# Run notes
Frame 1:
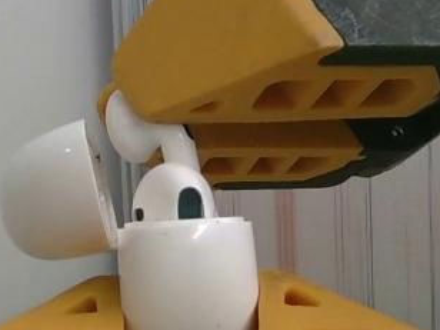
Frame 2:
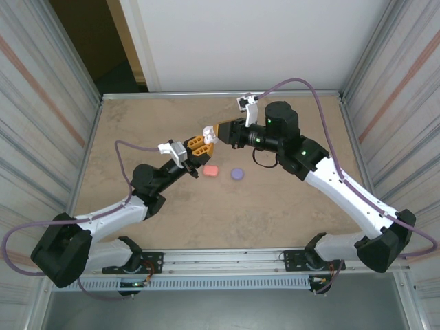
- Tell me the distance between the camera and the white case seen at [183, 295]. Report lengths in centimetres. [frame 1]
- 7.6 cm
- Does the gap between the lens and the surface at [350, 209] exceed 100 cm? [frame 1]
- no
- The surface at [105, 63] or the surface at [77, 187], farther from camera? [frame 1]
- the surface at [105, 63]
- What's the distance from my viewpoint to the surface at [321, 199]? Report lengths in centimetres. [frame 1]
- 78.2 cm
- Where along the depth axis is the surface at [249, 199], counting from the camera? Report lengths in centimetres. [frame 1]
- 83.7 cm
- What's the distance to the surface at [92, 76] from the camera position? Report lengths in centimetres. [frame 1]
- 89.9 cm
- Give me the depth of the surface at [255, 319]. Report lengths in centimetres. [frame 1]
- 8.5 cm
